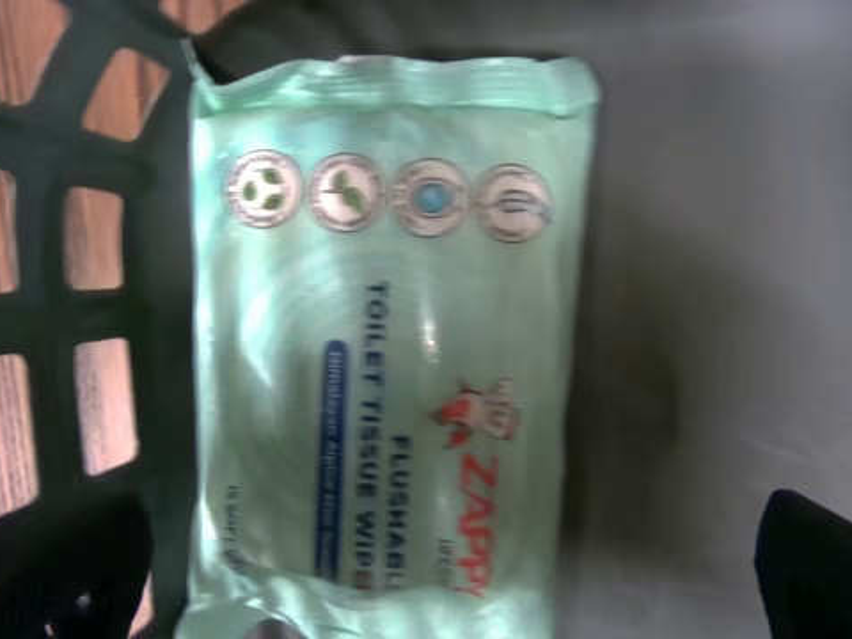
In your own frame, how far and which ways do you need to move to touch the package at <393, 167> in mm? 8 millimeters left / 51 millimeters up / 37 millimeters forward
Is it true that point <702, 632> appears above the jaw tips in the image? no
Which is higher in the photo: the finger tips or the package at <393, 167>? the package at <393, 167>
